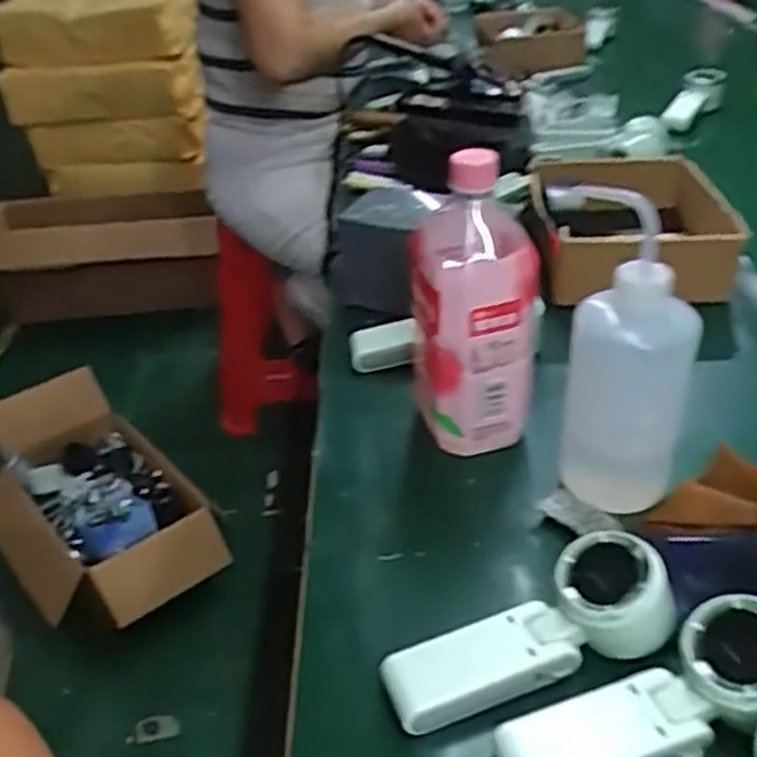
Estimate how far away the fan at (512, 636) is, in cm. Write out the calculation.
Edge pixels: (381, 679), (668, 576)
Physical span ≈ 17.0 cm
Span in pixels = √((668 - 381)² + (679 - 576)²) = 305 px
Focal length ≈ 780 px
Distance from the camera = focal length · physical span / span in pixels = 780 · 17.0 / 305 = 43.5 cm
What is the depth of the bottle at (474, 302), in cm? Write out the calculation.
Edge pixels: (474, 148), (474, 456)
Physical span ≈ 22.3 cm
Span in pixels = 456 - 148 = 308 px
Distance from the camera = focal length · physical span / span in pixels = 780 · 22.3 / 308 = 56.5 cm
